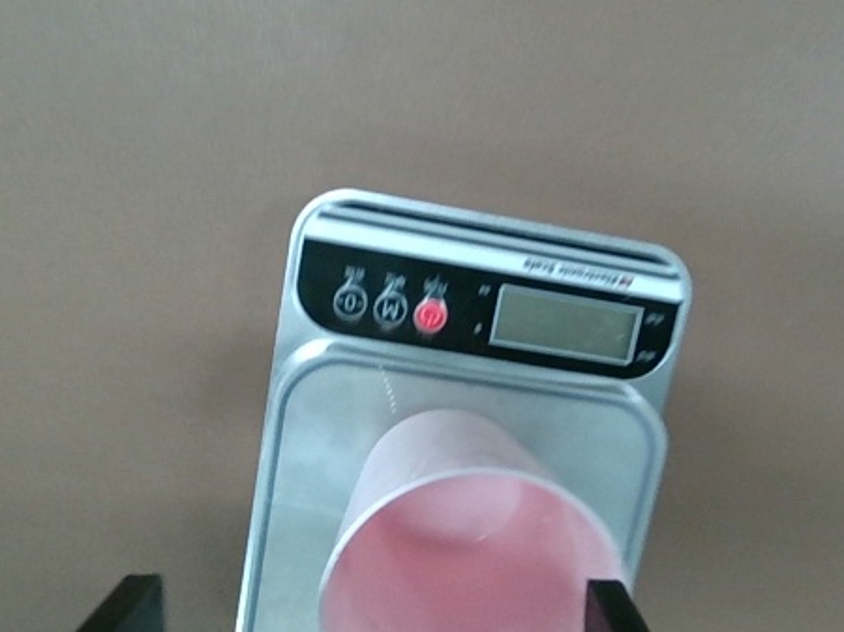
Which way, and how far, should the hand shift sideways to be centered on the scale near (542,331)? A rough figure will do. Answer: right: 5 cm
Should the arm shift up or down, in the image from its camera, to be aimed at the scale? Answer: up
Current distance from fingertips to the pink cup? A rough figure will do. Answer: 11 cm
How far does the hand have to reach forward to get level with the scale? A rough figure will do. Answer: 11 cm
